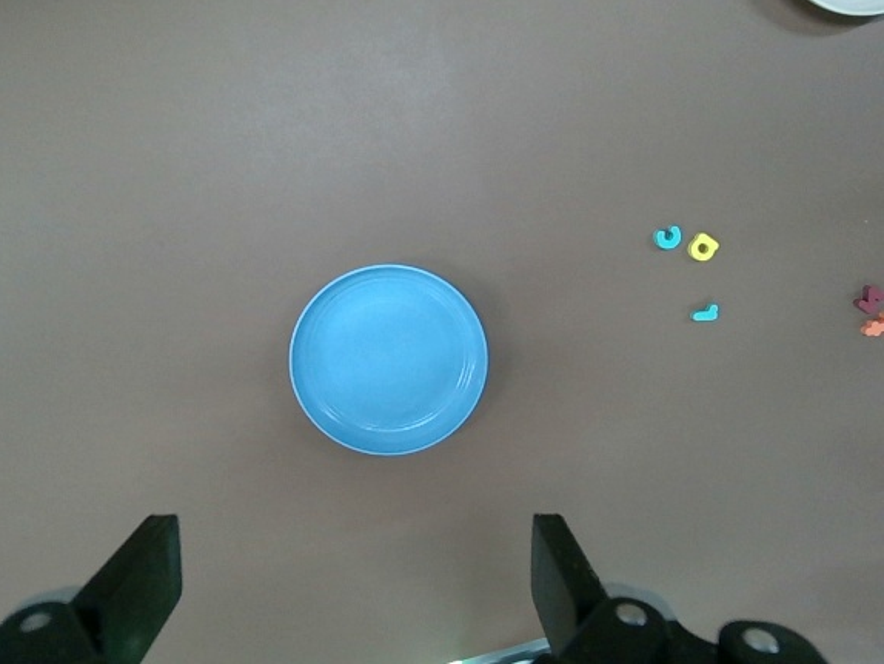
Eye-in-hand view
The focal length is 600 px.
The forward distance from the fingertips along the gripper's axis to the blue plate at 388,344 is 0.45 metres.
